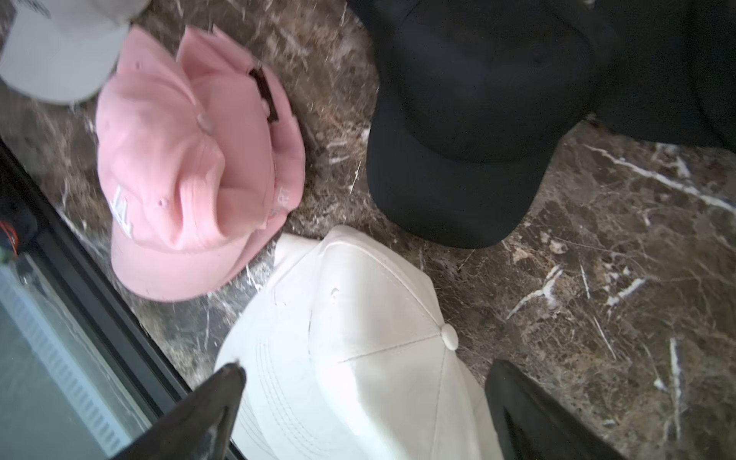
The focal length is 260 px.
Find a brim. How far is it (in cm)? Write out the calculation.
Location: (461, 203)
Endpoints: (368, 145), (529, 206)
Size in pixels = √((529 - 368)² + (206 - 145)²) = 172 px
Real size ≈ 17.1 cm
Depth = focal length × real size / size in pixels = 260 × 17.1 / 172 = 25.8 cm
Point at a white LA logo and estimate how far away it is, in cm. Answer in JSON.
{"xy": [119, 206], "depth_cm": 20.0}
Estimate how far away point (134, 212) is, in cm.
19.3
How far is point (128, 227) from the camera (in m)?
0.202
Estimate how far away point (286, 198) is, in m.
0.255
